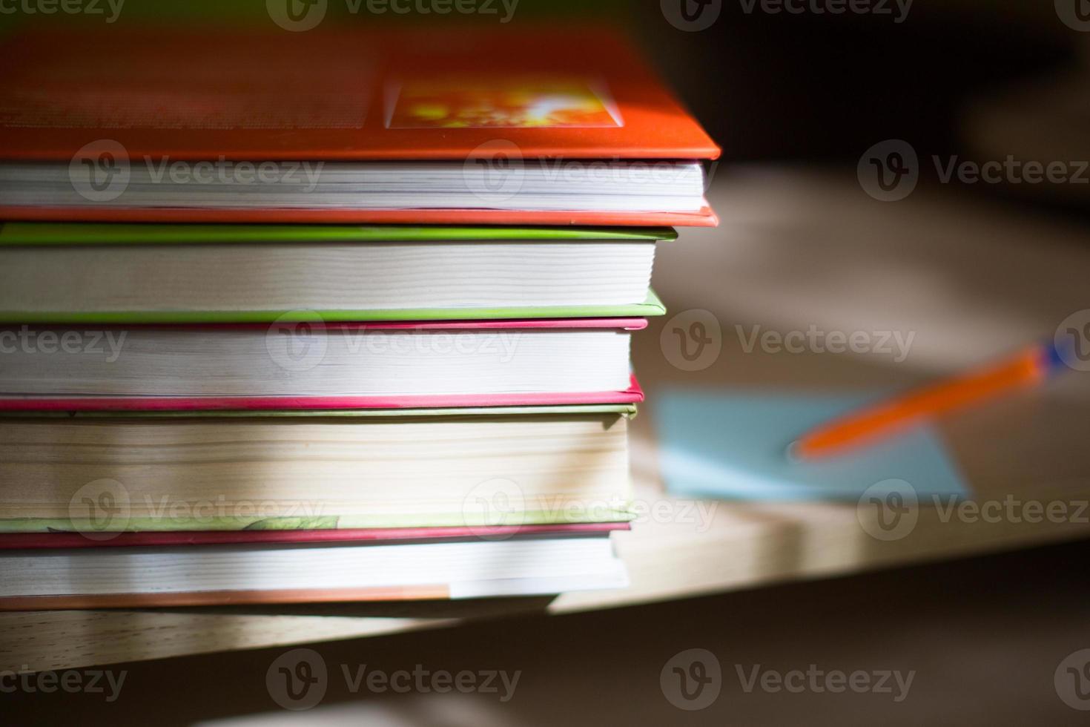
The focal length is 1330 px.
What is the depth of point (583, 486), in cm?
31.6
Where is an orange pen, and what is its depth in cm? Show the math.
Position in the image: (927, 402)
Edge pixels: (790, 452), (1061, 354)
Apparent size = sqrt((1061 - 790)**2 + (452 - 354)**2) = 288 px
Actual size ~ 7.8 cm
Depth = focal length * actual size / apparent size = 1330 * 7.8 / 288 = 36.0 cm
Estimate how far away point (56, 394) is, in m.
0.30
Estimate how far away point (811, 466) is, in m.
0.35
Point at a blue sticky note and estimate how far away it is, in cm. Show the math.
Position in the image: (763, 439)
Edge pixels: (658, 435), (957, 469)
Apparent size = sqrt((957 - 658)**2 + (469 - 435)**2) = 301 px
Actual size ~ 8.0 cm
Depth = focal length * actual size / apparent size = 1330 * 8.0 / 301 = 35.3 cm
